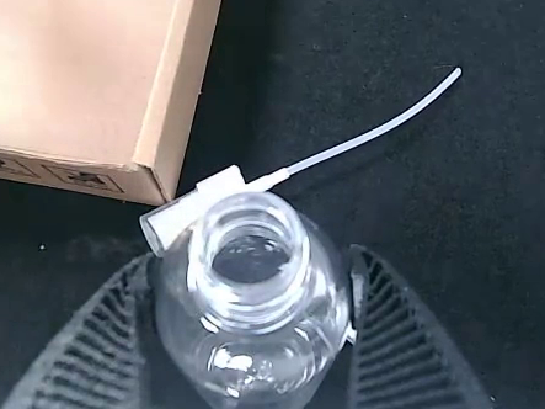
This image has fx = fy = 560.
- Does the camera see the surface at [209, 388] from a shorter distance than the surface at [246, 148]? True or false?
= true
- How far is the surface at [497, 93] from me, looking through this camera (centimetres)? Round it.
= 24
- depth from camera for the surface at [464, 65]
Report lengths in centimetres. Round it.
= 24
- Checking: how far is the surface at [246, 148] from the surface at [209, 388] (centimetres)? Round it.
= 13
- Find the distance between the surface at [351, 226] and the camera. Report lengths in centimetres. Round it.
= 22
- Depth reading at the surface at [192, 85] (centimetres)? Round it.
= 21
